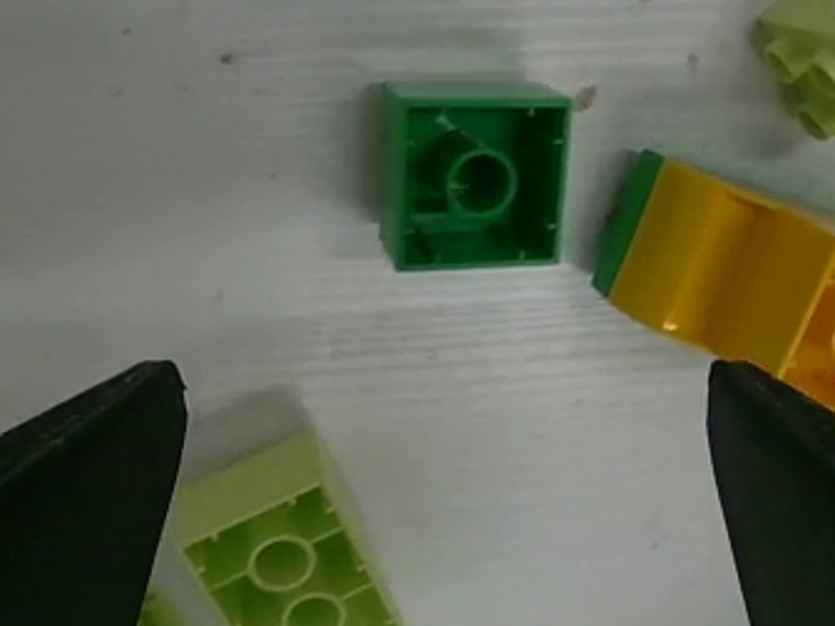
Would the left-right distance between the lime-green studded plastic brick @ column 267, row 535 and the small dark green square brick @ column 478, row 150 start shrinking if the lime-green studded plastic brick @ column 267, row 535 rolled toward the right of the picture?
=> yes
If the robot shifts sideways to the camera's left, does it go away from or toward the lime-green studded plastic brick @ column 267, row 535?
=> toward
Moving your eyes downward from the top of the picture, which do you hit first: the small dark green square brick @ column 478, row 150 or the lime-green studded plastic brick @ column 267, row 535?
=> the small dark green square brick
